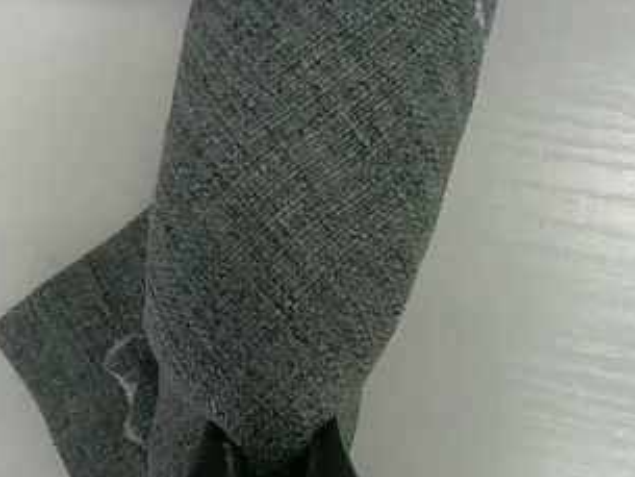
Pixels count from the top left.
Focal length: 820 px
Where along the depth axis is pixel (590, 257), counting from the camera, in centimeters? 16.5 cm.
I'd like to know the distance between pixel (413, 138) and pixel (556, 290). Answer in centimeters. 5.3 cm.
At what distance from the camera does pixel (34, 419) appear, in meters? 0.184 m.
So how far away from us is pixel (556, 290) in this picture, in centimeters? 16.6 cm.
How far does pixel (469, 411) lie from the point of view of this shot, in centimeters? 16.7 cm.
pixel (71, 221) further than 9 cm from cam Yes.
